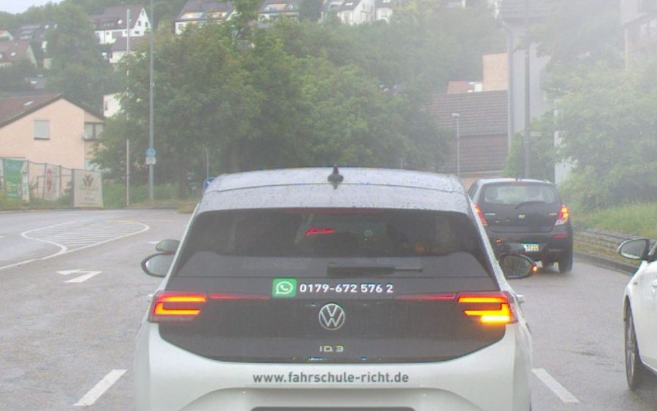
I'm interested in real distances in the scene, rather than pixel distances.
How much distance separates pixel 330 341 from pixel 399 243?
1.59ft

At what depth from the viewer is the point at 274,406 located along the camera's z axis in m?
10.1

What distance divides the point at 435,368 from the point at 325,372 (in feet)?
1.50

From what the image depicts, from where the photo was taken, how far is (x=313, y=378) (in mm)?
10068

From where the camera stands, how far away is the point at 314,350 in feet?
33.0

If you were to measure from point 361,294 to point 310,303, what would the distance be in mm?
217

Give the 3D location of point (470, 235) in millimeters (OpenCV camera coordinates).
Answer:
(588, 126, 10345)

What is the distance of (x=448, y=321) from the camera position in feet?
33.3

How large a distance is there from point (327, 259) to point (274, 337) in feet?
1.25

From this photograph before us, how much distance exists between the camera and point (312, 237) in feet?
33.5

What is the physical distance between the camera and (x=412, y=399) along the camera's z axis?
10.1m

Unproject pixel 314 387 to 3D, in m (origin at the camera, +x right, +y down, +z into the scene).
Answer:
(-0.06, 0.73, 10.03)

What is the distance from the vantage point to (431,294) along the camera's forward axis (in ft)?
33.2

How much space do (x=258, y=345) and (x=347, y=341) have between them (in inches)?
14.1

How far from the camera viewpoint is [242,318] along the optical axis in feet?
33.4

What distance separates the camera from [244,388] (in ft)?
33.1

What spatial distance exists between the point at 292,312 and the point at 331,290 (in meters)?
0.18

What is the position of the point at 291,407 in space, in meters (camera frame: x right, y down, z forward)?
(-0.15, 0.81, 10.06)
